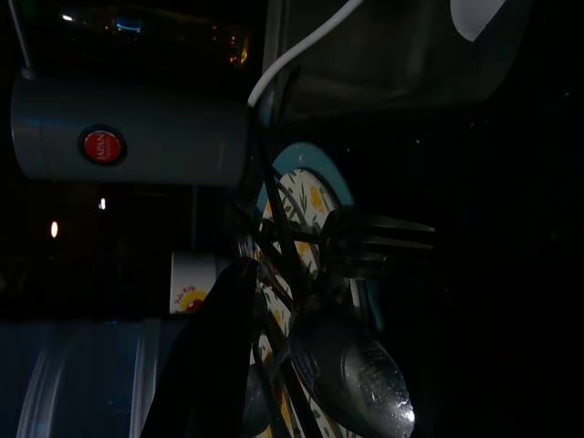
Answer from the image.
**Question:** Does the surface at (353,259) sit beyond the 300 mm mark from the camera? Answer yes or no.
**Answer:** no

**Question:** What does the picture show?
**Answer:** It shows a dimly lit view of metal cutlery, a patterned plate, a grey cylinder with a red sticker and a white cord.

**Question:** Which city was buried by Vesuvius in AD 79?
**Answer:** The Roman city of Pompeii was buried by the eruption, as was nearby Herculaneum.

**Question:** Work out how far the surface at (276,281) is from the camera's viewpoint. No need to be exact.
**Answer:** approximately 227 mm

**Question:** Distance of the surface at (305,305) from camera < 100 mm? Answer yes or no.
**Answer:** no

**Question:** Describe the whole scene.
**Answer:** The scene is very dark and appears turned on its side. A fork and a spoon are in front of a patterned plate with a blue-green rim, near a grey cylinder with a round red sticker. A white cord runs across the top, and a few small lights glow in the background.

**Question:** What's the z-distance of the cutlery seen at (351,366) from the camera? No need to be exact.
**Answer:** approximately 115 mm

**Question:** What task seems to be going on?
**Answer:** It looks like tableware is being handled or tidied, though the dim photo doesn't make the exact task clear.

